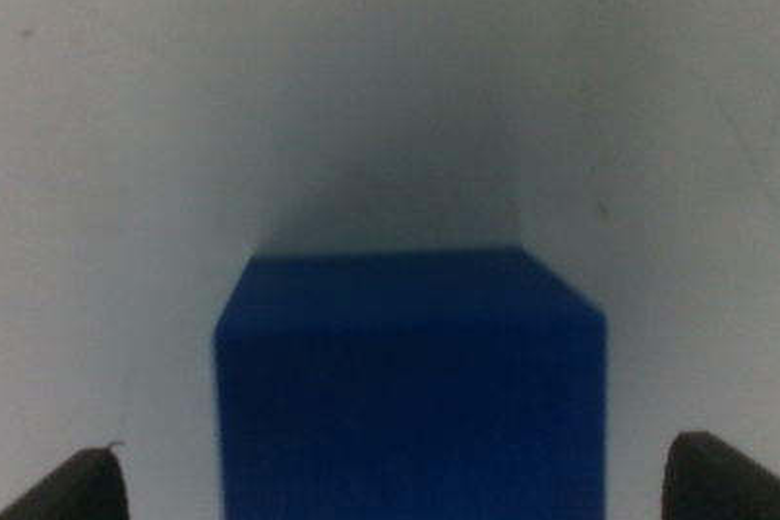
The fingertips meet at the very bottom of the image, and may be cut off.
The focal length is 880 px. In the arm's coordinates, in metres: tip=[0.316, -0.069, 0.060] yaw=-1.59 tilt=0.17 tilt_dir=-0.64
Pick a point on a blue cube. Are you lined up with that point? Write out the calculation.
Blue cube: at (411, 439)
Where the gripper would land: (394, 510)
Gap right in the picture ≈ 0.002 m
Gap up in the picture ≈ 0.010 m
Picture right, in the arm's axes = (cos(yaw), sin(yaw)) = (cos(-1.59), sin(-1.59)) = (-0.019, -1.000)
Picture up, in the arm's axes = (-sin(yaw), cos(yaw)) = (1.000, -0.019)
Move = gap right × picture right + gap up × picture up = 0.002 × (-0.019, -1.000) + 0.010 × (1.000, -0.019) = (0.010, -0.002) m
Goal = tip + move = (0.316, -0.069) + (0.010, -0.002) = (0.326, -0.071) m
Distance to move = √(0.010² + (-0.002)²) = 0.010 m
Lined up (within 0.02 m)? 0.010 < 0.02, so yes
